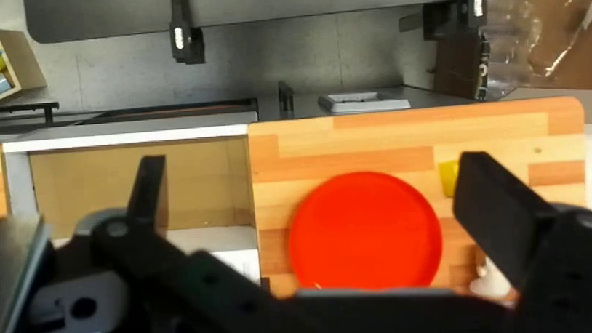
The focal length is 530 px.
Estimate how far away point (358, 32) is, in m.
1.274
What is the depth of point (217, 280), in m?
0.090
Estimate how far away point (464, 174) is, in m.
0.157
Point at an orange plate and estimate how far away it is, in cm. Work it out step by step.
Location: (364, 235)
Opposite edges: (289, 230), (440, 230)
Span in the image = 440 − 289 = 151 px
Actual span ≈ 18.3 cm
Depth = focal length × actual span / span in the image = 530 × 18.3 / 151 = 64.2 cm
